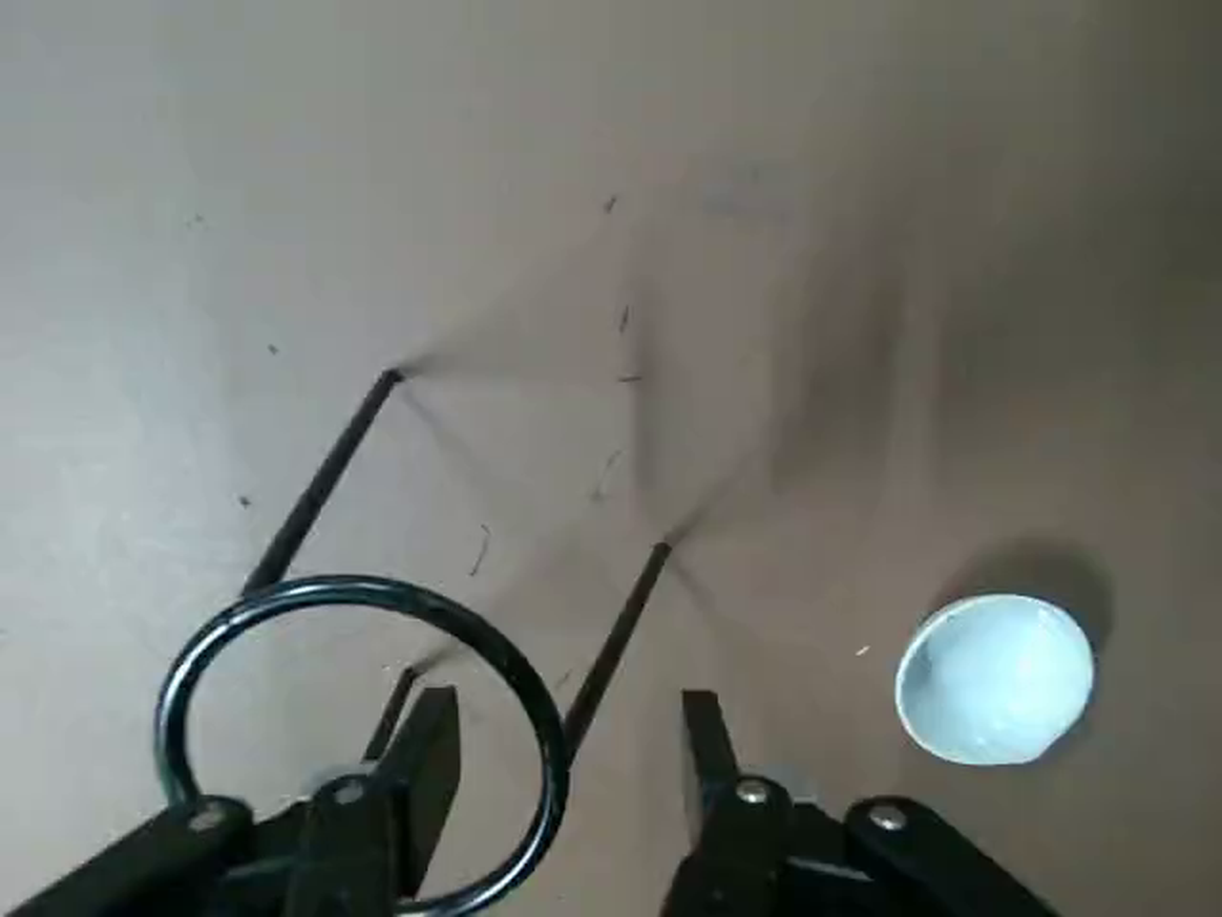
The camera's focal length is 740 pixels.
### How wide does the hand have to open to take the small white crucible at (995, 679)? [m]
Around 0.065 meters

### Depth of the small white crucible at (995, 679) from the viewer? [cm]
Around 26.7 centimeters

